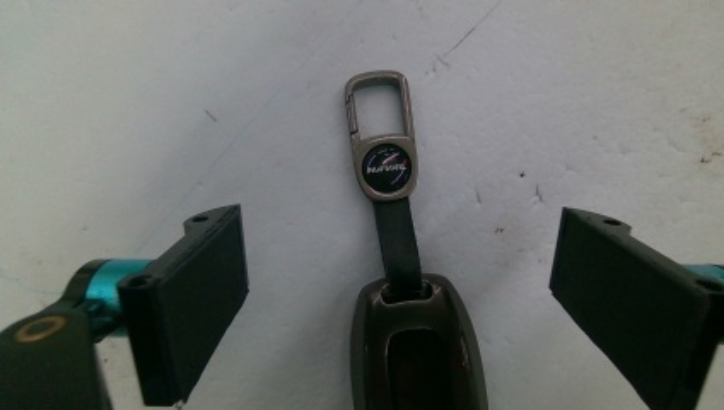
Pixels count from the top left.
Side to side, the width of the metal clip is about 0.021 m.
The dark key fob appears at a camera distance of 0.110 m.
A ruler laid along the metal clip would read about 0.042 m.
